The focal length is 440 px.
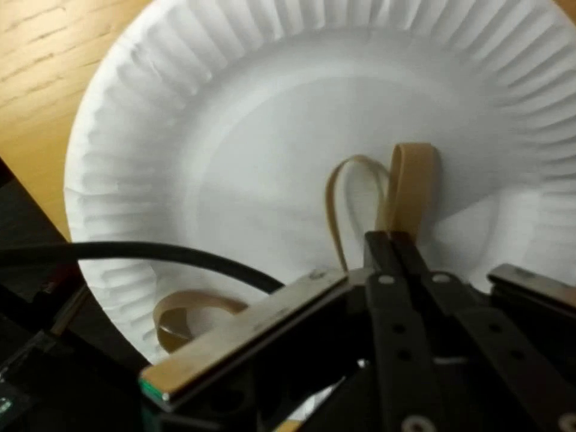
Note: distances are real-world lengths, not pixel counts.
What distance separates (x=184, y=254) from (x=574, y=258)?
0.578ft

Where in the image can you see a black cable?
[172,251]

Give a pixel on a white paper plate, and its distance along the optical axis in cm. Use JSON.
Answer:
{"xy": [268, 138], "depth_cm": 17.8}

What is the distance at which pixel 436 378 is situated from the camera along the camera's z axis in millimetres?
81

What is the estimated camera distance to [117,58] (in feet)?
0.52

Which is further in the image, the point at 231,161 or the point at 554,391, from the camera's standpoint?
the point at 231,161

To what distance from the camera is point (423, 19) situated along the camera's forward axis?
0.16m

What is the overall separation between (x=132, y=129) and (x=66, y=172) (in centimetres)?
3.2

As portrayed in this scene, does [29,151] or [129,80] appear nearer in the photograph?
[129,80]

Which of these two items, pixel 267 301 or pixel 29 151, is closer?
pixel 267 301

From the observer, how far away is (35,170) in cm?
18.9

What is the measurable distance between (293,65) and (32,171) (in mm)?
117

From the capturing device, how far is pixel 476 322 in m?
0.10

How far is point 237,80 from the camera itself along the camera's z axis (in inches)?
6.57

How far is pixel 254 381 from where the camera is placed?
0.298 feet

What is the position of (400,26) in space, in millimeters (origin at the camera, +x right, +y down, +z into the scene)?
(41, -69, 157)

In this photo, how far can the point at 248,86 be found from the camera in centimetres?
16.8

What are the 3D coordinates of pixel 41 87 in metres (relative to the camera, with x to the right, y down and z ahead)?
(-0.093, -0.049, 0.173)

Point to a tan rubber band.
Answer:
[416, 186]

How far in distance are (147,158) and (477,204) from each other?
0.464ft
